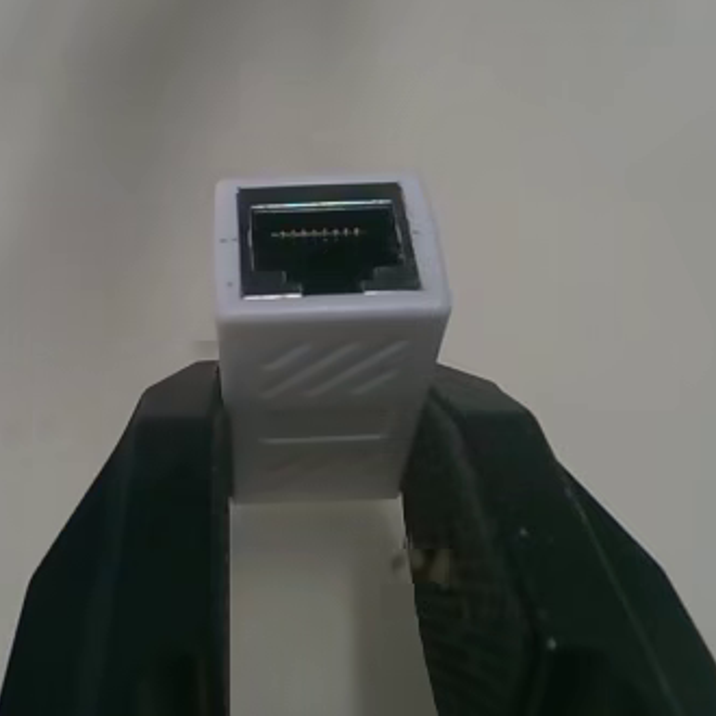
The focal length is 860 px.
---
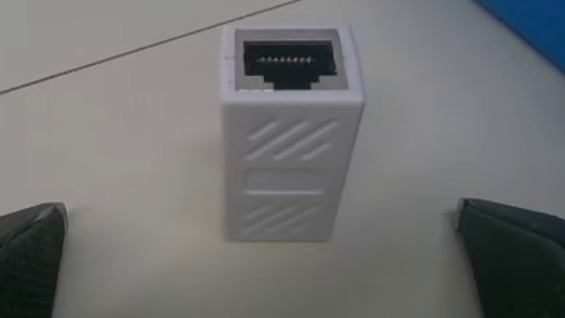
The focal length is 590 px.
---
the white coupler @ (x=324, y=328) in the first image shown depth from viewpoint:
3.0 in
